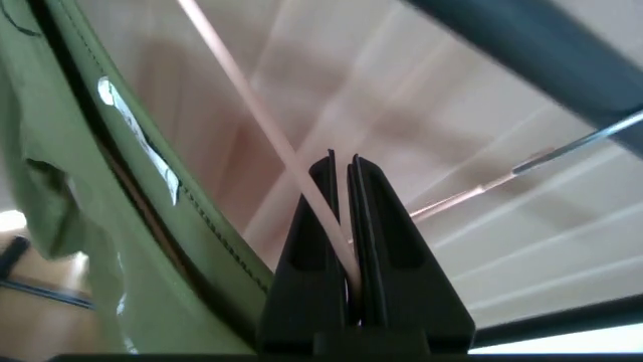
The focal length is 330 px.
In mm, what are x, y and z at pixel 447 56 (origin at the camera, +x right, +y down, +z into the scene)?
(135, -134, 343)

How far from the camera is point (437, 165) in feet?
1.652

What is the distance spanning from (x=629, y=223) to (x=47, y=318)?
1292 millimetres

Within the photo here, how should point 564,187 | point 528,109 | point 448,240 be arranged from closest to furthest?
point 528,109, point 564,187, point 448,240

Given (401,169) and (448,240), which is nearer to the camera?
(401,169)

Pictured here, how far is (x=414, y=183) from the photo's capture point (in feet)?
1.797

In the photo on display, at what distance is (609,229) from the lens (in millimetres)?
632

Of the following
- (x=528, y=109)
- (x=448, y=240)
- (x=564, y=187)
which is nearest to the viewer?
(x=528, y=109)

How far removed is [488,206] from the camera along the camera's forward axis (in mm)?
603

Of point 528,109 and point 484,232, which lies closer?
point 528,109

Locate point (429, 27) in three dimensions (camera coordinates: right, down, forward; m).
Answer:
(0.108, -0.153, 0.319)

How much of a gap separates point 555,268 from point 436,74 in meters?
0.705

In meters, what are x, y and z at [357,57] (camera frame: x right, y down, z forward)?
(0.040, -0.137, 0.355)

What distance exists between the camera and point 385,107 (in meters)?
0.411

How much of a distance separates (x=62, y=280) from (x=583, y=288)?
136.6 cm

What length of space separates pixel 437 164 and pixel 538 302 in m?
0.784

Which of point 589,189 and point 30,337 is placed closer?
point 589,189

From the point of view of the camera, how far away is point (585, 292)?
861mm

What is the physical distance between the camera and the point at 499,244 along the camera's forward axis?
744 mm

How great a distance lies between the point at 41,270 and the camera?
2.686ft

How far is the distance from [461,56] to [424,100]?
0.216 ft

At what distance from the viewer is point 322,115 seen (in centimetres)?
43.8

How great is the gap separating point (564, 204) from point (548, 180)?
4.16 inches
